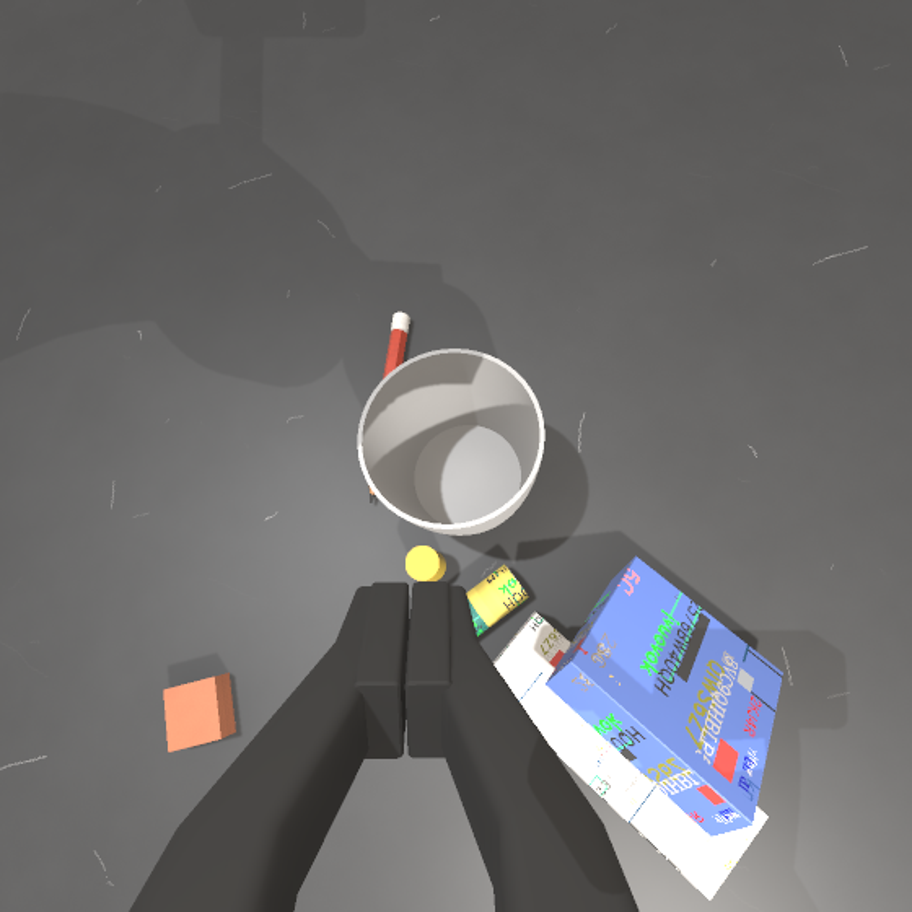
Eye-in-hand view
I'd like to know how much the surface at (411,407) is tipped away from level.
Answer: 85 degrees
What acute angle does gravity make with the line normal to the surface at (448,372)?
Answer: 87 degrees
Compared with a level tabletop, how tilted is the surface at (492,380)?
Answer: 87 degrees
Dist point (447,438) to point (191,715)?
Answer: 8 in
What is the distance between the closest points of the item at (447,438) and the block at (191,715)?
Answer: 5 in
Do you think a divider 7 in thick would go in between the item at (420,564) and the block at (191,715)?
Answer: no
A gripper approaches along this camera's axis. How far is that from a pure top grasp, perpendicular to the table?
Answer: 17 degrees
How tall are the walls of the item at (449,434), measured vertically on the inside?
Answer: 3 in
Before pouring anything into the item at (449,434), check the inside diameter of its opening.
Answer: 3 in
